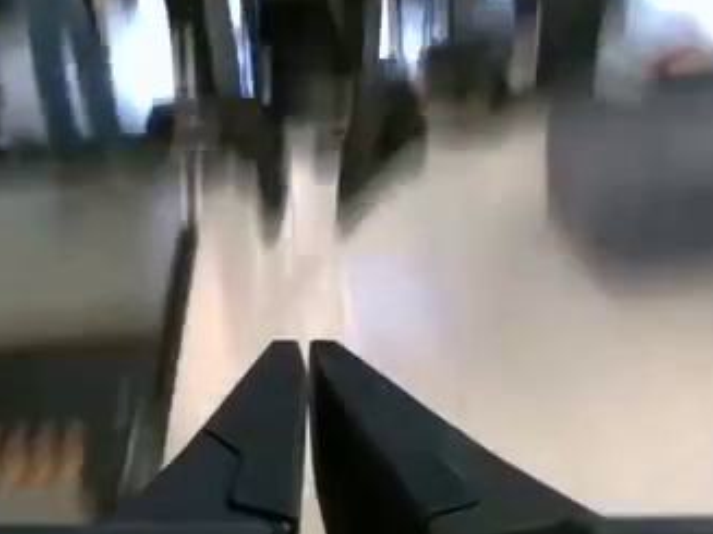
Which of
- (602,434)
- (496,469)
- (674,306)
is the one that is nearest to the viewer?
(496,469)

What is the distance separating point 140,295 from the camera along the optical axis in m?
0.492

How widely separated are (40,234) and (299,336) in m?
0.256

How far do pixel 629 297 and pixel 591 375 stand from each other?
2.92 inches

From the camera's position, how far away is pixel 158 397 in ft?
1.366

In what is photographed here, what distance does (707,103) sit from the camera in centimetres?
65.4

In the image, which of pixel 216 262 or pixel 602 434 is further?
pixel 216 262

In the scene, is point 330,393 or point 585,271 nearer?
point 330,393

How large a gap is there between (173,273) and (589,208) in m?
0.302

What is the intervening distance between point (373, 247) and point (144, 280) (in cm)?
16.4

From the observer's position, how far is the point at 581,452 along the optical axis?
14.96 inches

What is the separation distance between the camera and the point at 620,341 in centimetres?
43.9

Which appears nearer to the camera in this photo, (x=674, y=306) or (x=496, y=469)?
(x=496, y=469)

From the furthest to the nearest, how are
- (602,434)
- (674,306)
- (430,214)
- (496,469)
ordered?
(430,214)
(674,306)
(602,434)
(496,469)

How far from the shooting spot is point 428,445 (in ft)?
0.253

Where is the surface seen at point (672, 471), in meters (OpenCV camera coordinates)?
(0.152, 0.099, 0.370)

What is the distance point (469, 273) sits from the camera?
0.491 metres

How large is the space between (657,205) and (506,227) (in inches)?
4.23

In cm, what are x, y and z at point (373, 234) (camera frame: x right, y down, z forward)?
(1.1, -2.4, 53.3)

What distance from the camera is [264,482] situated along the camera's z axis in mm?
66

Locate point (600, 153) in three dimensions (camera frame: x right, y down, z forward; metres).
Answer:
(0.190, -0.090, 0.599)

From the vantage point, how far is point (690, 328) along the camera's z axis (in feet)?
1.460

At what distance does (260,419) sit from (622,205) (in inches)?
19.96
